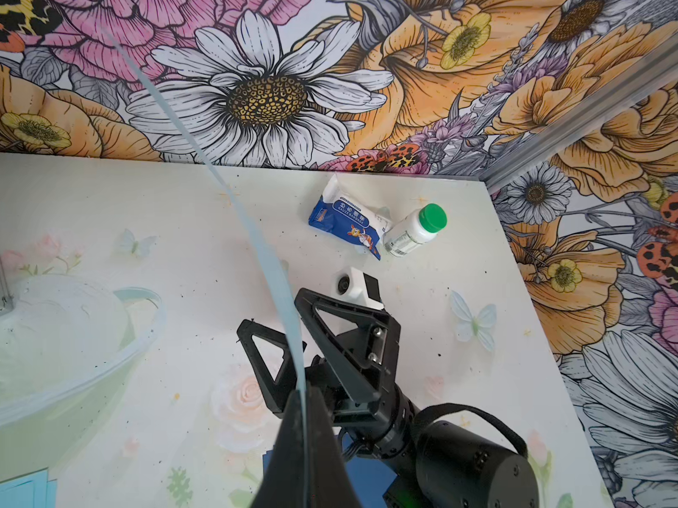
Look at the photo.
### Estimate the camera's range to the point at (392, 430). Round it.
Looks like 22 cm.

### Can you estimate how far the point at (392, 430) is from the point at (615, 480)? Round it.
About 64 cm apart.

### Need the farther of the point at (242, 275) and the point at (223, 58) from the camera.
The point at (242, 275) sits farther back.

